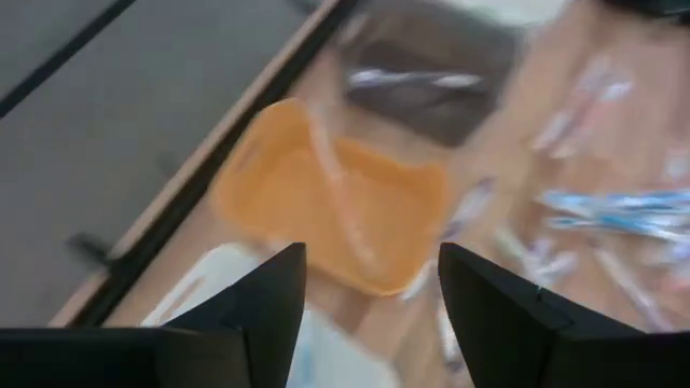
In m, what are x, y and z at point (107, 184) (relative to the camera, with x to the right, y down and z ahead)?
(-0.839, -0.043, 1.209)

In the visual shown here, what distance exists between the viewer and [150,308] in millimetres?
353

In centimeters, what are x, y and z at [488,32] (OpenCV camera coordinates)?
(17.1, -19.8, 41.8)

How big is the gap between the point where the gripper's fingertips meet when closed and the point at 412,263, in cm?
22.6

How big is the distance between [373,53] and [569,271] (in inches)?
14.45

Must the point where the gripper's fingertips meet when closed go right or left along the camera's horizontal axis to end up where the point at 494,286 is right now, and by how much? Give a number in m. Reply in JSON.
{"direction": "right", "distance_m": 0.022}

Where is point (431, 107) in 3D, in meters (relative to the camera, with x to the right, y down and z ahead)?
(0.105, -0.111, 0.432)

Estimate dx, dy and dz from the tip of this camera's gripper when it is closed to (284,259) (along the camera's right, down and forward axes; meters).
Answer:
(-0.026, -0.003, -0.019)

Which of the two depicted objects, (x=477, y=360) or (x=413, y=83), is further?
(x=413, y=83)

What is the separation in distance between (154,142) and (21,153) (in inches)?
18.38

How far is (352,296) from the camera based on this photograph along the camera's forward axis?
364 millimetres

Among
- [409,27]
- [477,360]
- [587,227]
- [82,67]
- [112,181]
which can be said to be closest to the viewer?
[477,360]

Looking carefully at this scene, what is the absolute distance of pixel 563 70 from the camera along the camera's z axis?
489mm

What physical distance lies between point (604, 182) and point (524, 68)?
188 millimetres

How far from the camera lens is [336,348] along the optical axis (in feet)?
0.980

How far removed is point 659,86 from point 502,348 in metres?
0.604

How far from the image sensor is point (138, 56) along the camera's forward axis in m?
1.425

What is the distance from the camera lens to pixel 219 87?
137.9cm

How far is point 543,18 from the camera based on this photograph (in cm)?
41.9

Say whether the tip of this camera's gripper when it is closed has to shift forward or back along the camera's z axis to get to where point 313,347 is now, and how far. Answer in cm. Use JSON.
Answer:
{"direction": "forward", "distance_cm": 18.8}

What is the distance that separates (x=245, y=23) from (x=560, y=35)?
4.479 feet

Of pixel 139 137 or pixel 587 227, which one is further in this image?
pixel 139 137

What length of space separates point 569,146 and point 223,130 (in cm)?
43.5

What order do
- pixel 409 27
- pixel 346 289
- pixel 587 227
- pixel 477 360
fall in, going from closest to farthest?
pixel 477 360, pixel 346 289, pixel 587 227, pixel 409 27

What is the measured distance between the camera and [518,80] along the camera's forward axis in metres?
0.481

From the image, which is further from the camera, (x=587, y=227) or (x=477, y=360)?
(x=587, y=227)

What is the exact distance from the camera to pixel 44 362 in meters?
0.034
